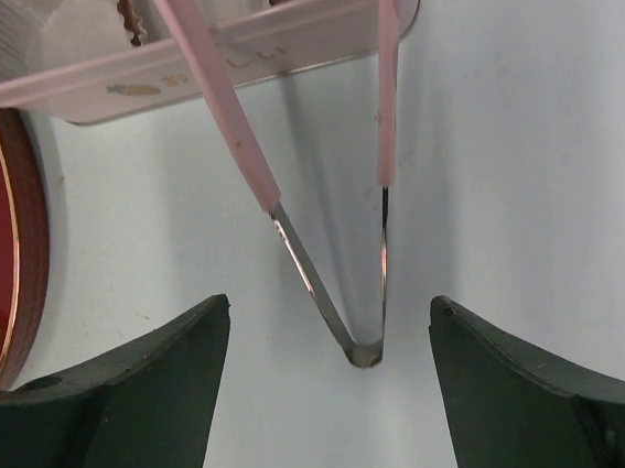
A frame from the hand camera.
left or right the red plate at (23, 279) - left
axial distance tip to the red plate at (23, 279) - 4 cm
